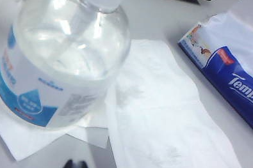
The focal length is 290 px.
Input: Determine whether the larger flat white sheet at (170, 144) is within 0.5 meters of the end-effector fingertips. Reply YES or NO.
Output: YES
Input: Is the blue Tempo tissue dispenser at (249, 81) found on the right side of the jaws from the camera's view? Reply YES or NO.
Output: YES
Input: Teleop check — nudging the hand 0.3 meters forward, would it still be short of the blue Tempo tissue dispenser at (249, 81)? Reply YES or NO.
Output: NO
